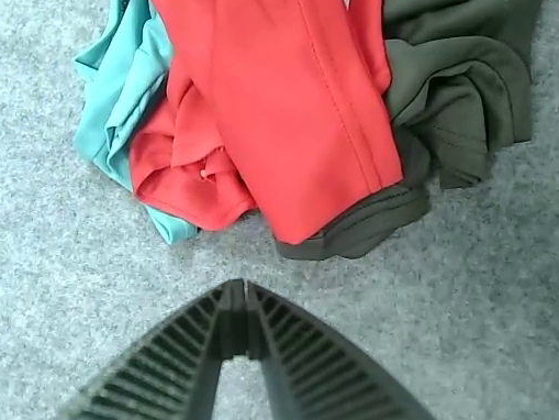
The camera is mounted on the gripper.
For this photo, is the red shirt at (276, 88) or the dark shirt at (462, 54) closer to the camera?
red shirt
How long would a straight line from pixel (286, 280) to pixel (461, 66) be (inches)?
5.0
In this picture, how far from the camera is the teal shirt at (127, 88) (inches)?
8.7
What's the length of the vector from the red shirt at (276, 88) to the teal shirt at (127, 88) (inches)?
3.0
